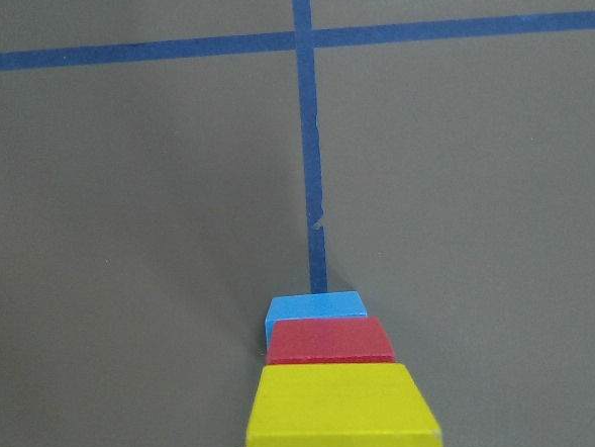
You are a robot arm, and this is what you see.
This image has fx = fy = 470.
Input: camera to the spot at [16, 314] distance pls
Output: Around 28.2 cm.
Input: camera to the spot at [254, 181] distance pls
Output: Around 27.2 cm.
Input: camera to the spot at [25, 253] distance pls
Output: Around 27.9 cm.
